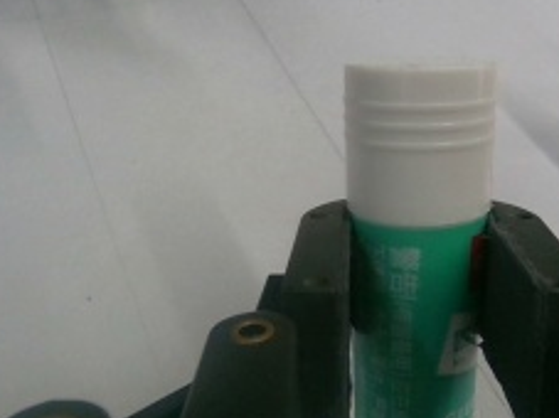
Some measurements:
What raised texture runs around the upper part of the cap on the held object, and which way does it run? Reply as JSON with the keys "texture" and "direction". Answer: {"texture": "ridges", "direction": "horizontal"}
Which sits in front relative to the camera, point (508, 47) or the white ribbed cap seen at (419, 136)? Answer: Measured from the camera, the closer of point (508, 47) and the white ribbed cap seen at (419, 136) is the white ribbed cap seen at (419, 136).
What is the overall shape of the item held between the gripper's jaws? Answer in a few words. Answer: An upright cylinder
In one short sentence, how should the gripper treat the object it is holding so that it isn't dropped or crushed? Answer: Keep a firm but gentle grip on its sides, without squeezing too hard.
